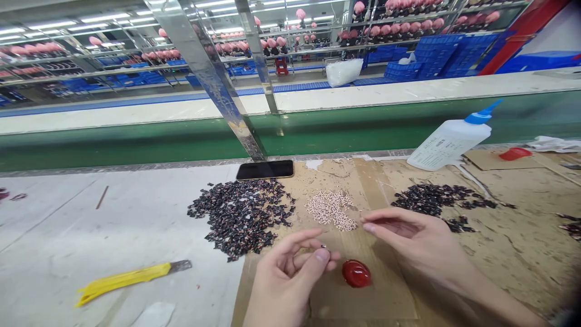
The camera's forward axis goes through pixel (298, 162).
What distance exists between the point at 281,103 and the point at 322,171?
65.4 cm

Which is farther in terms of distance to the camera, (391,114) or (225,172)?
(391,114)

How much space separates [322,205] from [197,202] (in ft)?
0.99

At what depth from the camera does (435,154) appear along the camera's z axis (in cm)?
31.8

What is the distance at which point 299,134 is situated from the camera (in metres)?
0.55

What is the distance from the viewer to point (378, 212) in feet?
0.65

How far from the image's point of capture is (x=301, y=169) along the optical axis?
0.40 meters

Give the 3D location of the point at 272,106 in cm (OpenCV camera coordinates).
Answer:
(-12.4, -36.3, 68.2)

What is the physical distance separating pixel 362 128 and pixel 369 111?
6.96 inches

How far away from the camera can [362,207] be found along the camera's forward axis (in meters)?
0.31

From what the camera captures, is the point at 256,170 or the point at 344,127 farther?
the point at 344,127

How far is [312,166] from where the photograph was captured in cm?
40.4

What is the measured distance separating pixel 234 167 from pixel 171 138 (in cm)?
49.4

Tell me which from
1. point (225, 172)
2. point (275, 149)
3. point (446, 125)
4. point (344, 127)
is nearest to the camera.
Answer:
point (446, 125)

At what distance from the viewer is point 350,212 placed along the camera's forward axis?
0.30 metres

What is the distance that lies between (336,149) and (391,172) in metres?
0.18

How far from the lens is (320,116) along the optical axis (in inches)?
25.39

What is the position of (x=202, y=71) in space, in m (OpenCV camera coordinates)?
(-0.149, -0.188, 0.217)

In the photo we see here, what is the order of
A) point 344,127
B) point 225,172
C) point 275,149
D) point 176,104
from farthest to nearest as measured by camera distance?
point 176,104, point 344,127, point 275,149, point 225,172

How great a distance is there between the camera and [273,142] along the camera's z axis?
1.703 feet

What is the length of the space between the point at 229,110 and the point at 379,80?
4090mm

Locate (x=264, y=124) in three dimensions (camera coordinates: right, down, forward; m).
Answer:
(-0.153, -0.231, 0.628)
